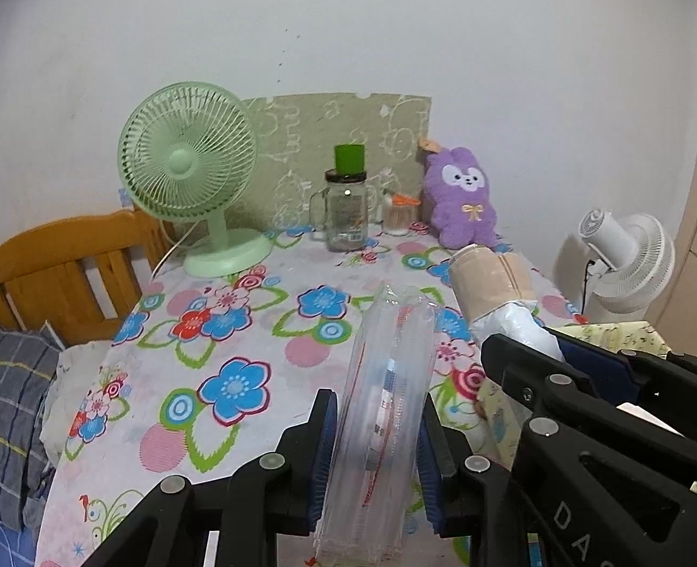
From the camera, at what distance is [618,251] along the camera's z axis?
605mm

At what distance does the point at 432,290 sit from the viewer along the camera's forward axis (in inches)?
18.91

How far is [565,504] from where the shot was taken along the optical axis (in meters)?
0.039

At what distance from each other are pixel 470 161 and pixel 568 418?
0.659 metres

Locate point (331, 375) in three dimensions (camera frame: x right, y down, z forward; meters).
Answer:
(-0.019, 0.098, 0.344)

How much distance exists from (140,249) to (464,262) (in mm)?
754

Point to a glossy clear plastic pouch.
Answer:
[385, 406]

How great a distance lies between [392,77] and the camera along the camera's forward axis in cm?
56.5

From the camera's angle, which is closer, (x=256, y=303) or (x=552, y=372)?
(x=552, y=372)

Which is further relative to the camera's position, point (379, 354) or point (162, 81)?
point (162, 81)

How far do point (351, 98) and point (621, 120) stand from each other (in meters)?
0.755

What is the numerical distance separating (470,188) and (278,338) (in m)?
0.447

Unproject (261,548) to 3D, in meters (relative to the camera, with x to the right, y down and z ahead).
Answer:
(-0.018, 0.049, 0.046)

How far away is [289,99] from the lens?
570mm

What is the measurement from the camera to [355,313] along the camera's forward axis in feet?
1.434

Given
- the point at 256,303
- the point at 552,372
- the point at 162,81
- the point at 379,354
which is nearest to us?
the point at 552,372

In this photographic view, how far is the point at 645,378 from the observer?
78mm

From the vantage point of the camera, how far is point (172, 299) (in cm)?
48.0
